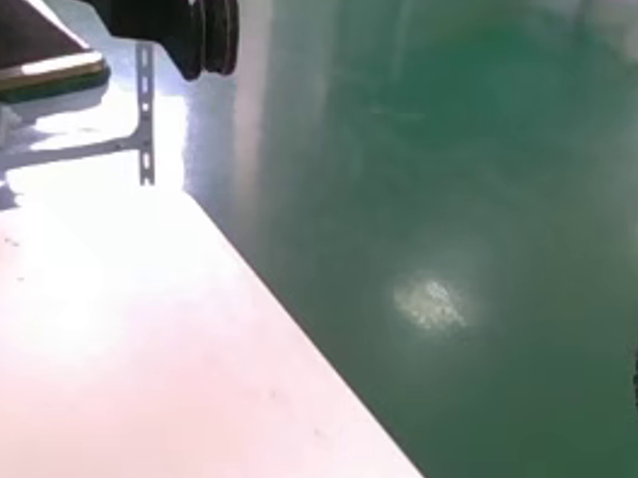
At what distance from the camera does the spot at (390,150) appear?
278 centimetres
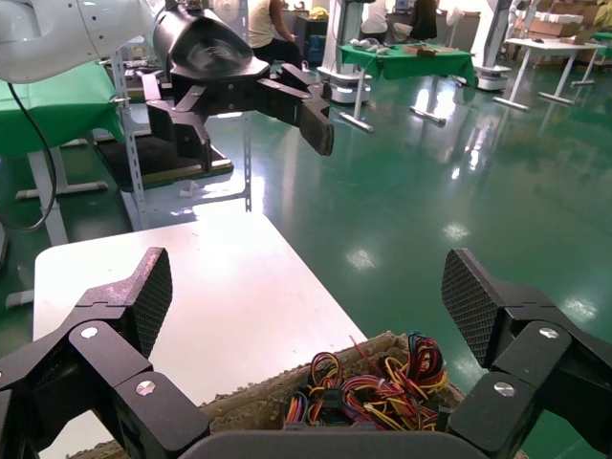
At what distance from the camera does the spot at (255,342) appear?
79 centimetres
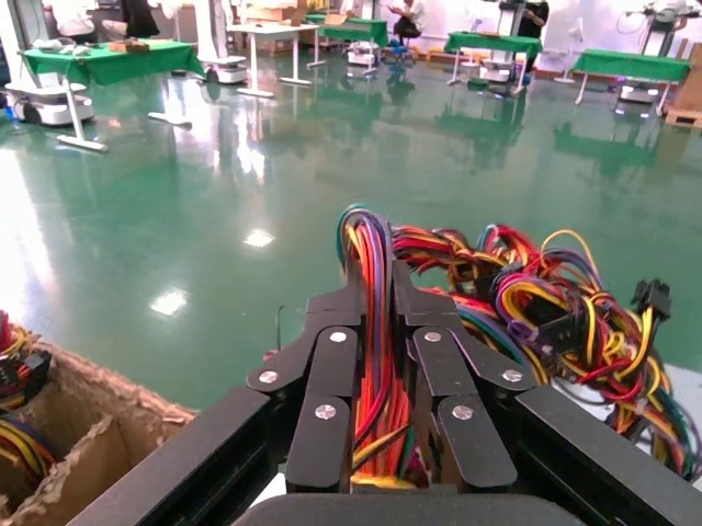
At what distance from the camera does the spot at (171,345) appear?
181 centimetres
